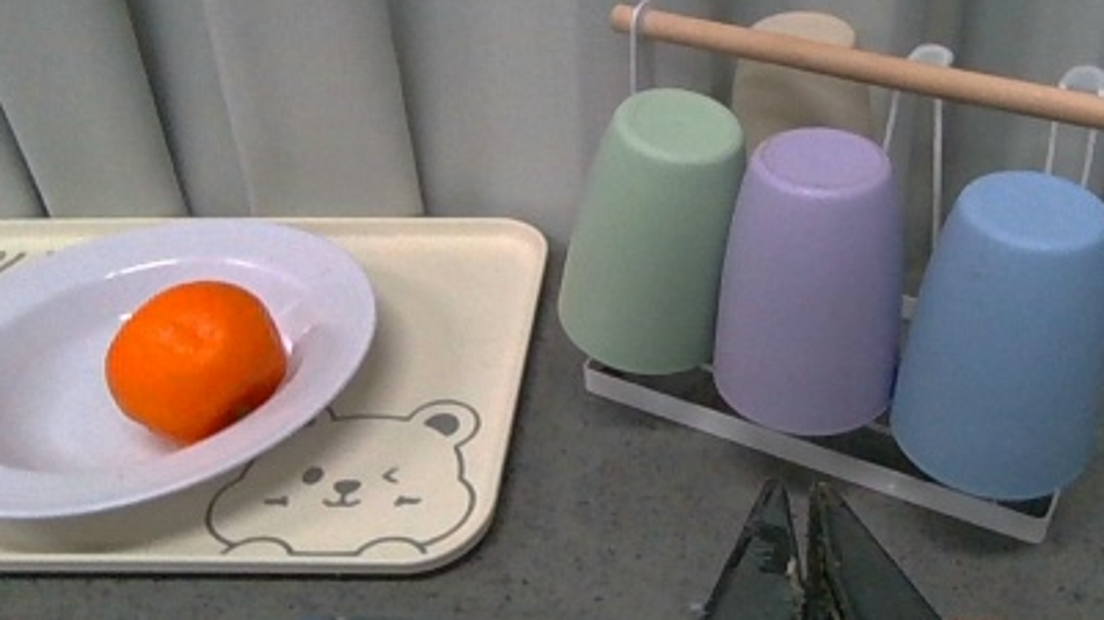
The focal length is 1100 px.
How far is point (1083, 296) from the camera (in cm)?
37.5
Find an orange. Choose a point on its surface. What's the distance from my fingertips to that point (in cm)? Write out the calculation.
Where the fingertips would meet: pixel (764, 510), depth ~ 10.0 cm
Orange: pixel (196, 359), depth ~ 48.7 cm
Forward = object depth - fingertip depth = 48.7 - 10.0 = 38.7 cm
Right of the fingertips ~ -22.3 cm
Down from the fingertips ~ 2.0 cm
Distance = sqrt(forward**2 + right**2 + down**2) = sqrt(38.7**2 + (-22.3)**2 + 2.0**2) = 44.7 cm
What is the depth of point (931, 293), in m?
0.404
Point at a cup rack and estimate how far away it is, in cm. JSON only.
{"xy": [863, 458], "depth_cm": 48.9}
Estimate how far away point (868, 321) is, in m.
0.420
